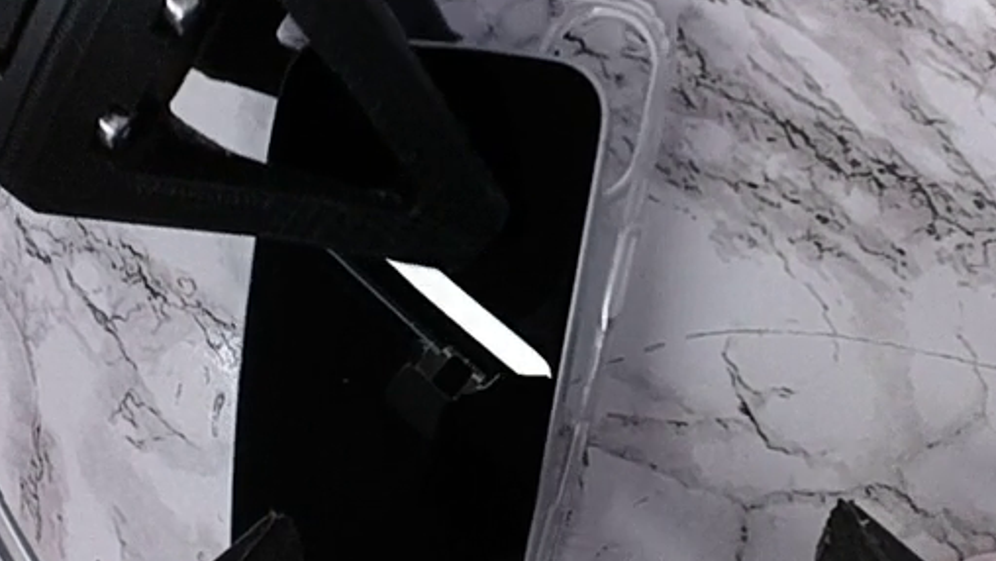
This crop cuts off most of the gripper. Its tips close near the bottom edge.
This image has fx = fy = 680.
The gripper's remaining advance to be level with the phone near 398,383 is 4.2 centimeters.
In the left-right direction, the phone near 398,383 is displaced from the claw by 3.2 centimeters left.
